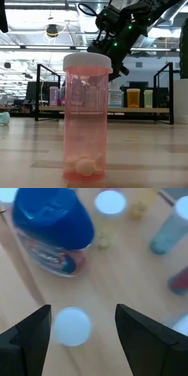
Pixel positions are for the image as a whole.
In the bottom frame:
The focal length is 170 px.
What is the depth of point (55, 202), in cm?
11.2
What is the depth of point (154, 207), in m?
0.217
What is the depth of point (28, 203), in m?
0.115
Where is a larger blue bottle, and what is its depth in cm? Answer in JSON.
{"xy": [53, 224], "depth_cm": 11.1}
